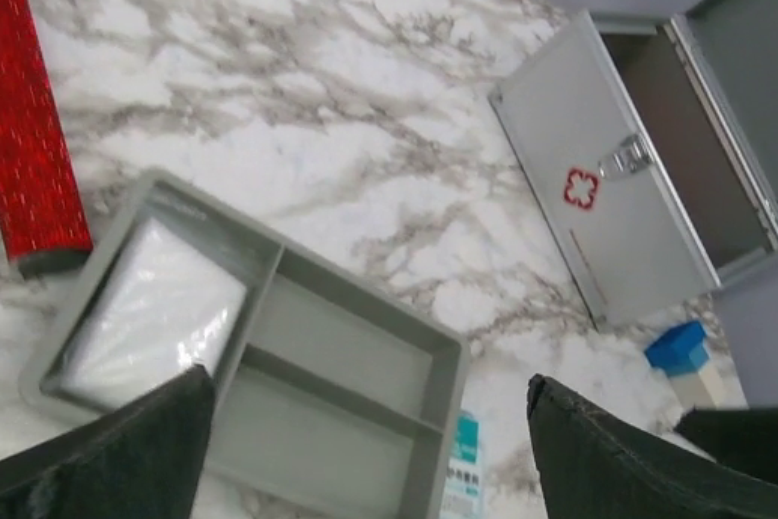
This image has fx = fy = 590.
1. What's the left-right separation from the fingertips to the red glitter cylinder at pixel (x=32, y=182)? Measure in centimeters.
Just about 17.1 cm to the left.
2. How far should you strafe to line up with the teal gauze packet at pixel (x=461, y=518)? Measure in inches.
Roughly 2.2 in to the right for the teal gauze packet at pixel (x=461, y=518).
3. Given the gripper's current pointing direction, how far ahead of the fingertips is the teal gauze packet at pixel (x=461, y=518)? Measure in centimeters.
7.2 cm or so.
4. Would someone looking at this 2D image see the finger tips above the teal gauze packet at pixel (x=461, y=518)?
Yes.
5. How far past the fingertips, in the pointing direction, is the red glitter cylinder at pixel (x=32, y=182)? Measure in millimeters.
156 mm ahead.
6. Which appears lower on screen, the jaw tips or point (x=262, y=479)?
In the image, point (x=262, y=479) appears lower than the jaw tips.
